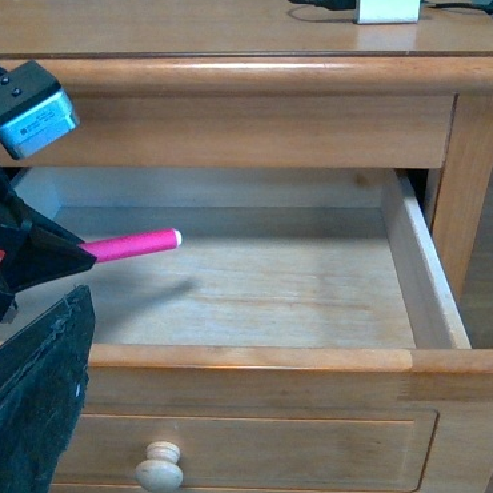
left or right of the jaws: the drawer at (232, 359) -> Left.
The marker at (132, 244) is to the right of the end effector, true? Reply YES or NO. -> NO.
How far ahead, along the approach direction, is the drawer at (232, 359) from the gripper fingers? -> 10.3 centimeters.
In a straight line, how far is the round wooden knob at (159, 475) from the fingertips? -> 22.5 centimeters.
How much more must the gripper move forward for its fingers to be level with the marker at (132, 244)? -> 21.7 centimeters.
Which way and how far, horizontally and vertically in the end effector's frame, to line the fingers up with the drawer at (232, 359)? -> Left by 2.1 centimeters and down by 13.3 centimeters.
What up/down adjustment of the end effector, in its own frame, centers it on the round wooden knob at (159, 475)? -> Down by 20.0 centimeters.
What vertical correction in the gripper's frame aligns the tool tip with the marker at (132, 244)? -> Down by 15.0 centimeters.
